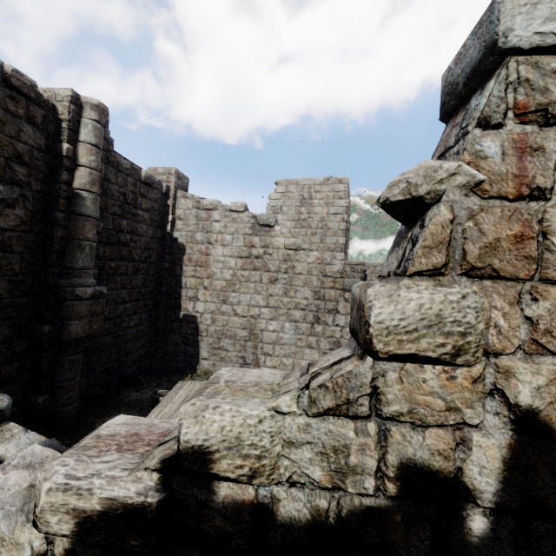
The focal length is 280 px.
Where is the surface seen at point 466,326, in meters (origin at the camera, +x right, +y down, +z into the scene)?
(1.14, 0.29, 1.69)

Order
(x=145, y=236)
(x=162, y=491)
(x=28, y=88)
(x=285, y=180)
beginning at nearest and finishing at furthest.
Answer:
(x=162, y=491), (x=28, y=88), (x=145, y=236), (x=285, y=180)

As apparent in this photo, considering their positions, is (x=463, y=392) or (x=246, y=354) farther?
(x=246, y=354)

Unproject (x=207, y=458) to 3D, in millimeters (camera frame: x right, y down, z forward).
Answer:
(-463, 1179, 1818)

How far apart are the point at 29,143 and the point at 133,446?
719 cm

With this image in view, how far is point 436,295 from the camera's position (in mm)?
1710

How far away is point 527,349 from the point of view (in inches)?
66.4

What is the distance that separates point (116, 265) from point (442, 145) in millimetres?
9449

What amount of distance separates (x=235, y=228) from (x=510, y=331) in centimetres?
1050

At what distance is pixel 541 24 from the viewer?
168 cm

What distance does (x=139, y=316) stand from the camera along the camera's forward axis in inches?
408

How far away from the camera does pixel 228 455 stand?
1.80m

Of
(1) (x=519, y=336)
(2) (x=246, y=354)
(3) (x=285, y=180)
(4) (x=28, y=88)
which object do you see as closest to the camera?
(1) (x=519, y=336)

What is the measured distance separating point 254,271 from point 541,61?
9.94 m

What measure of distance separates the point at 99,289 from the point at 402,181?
25.4 ft

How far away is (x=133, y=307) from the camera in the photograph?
9992 mm

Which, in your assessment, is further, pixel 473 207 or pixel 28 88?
pixel 28 88

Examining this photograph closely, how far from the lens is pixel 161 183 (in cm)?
1115

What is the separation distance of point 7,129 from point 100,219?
2890mm

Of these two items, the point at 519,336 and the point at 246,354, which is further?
the point at 246,354

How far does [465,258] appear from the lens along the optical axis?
1733 millimetres

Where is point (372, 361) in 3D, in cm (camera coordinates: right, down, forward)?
(60, 54, 177)

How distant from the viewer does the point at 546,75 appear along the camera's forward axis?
171cm
